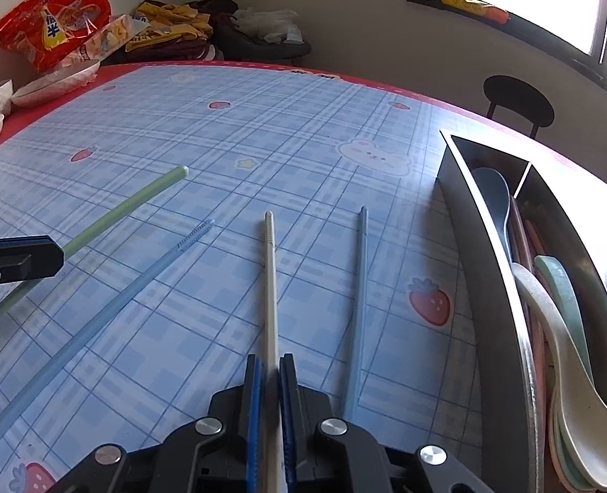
**Estimate the camera's range to the spot at pixel 451,336.
A: 15 cm B: 22 cm C: 34 cm D: 52 cm**
A

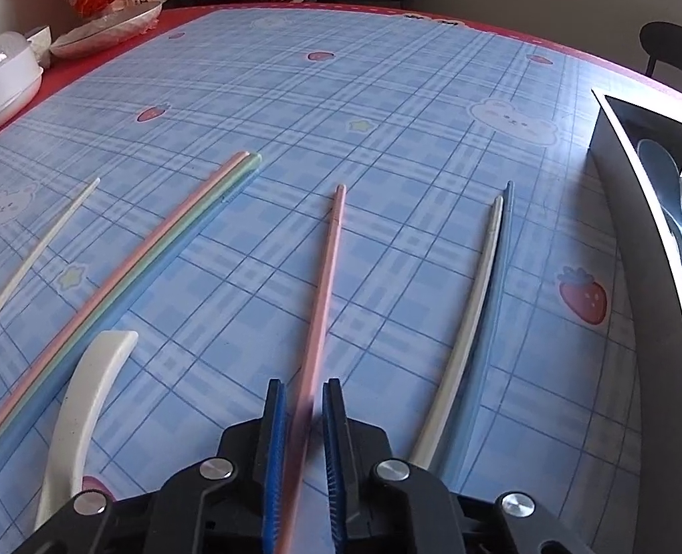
**Estimate the camera's range to the spot at pixel 598,385.
A: 7 cm B: 9 cm C: 13 cm**
C

